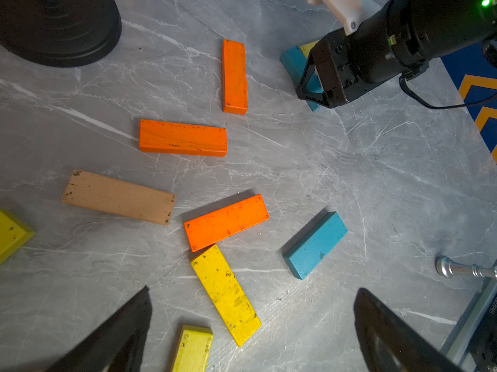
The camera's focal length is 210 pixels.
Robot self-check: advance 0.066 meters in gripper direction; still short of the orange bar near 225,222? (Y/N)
Y

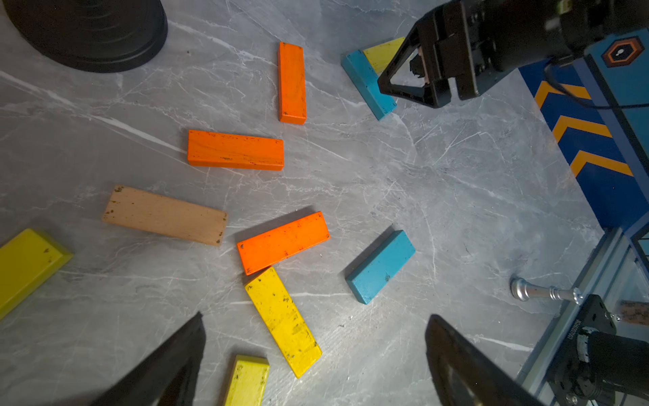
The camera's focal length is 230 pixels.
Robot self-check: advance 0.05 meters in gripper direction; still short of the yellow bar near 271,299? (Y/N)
Y

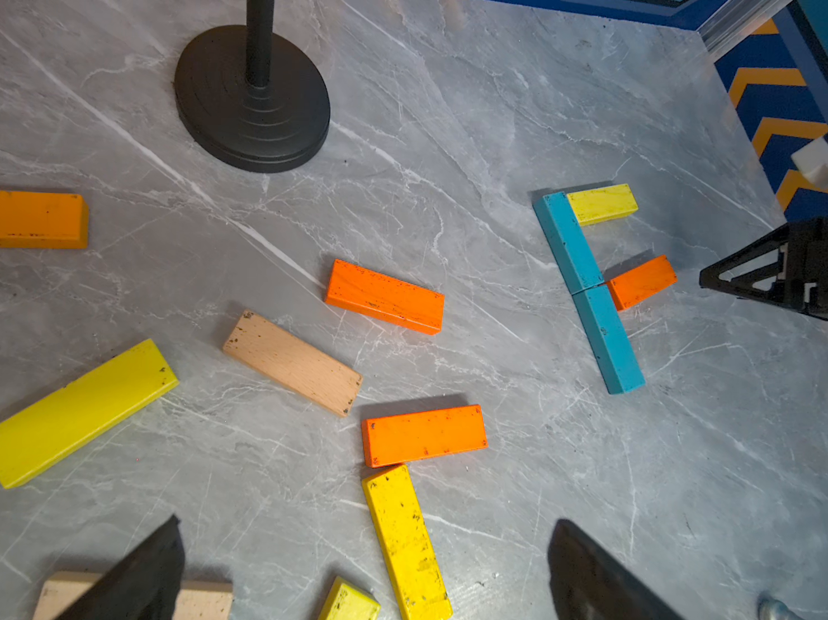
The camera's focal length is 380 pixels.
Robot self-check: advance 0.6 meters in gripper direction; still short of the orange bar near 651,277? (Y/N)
N

